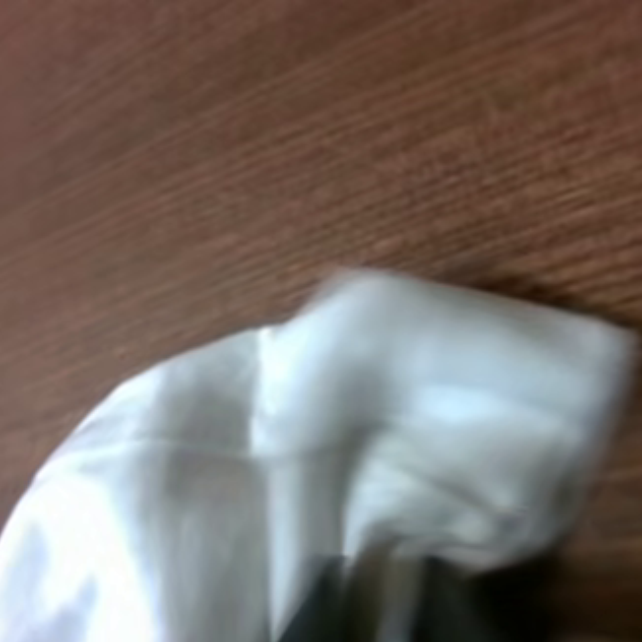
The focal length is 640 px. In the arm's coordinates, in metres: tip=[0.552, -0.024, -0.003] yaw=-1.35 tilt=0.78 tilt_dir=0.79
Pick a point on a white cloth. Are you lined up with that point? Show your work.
White cloth: at (365, 434)
Where the gripper would land if it went straight down: (418, 579)
Gap right in the image ≈ -0.006 m
Gap up in the image ≈ 0.023 m
Image right, in the arm's axes = (cos(yaw), sin(yaw)) = (cos(-1.35), sin(-1.35)) = (0.219, -0.976)
Image up, in the arm's axes = (-sin(yaw), cos(yaw)) = (0.976, 0.219)
Move = gap right · image right + gap up · image up = -0.006 · (0.219, -0.976) + 0.023 · (0.976, 0.219) = (0.021, 0.011) m
New position = tip + move = (0.552, -0.024) + (0.021, 0.011) = (0.573, -0.013) m
Distance to move = √(0.021² + 0.011²) = 0.024 m
Lined up (within 0.02 m)? 0.024 ≥ 0.02, so no
